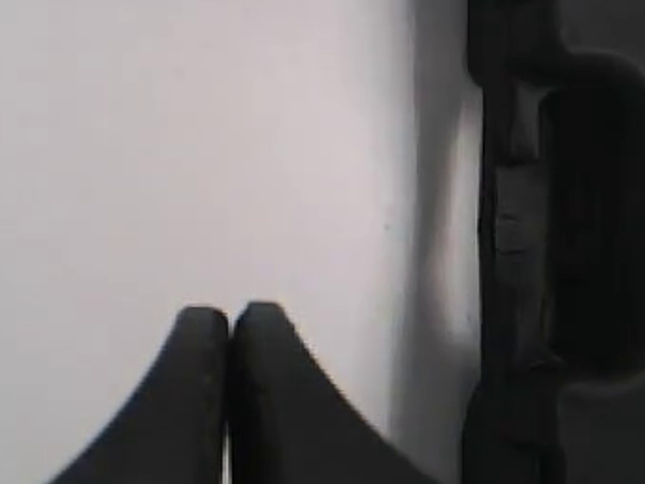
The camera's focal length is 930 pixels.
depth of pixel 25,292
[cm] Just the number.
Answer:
30.6
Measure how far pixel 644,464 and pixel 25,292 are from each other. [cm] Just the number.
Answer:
20.6
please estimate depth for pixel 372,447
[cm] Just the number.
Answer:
8.5
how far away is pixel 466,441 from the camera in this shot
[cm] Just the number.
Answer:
35.1
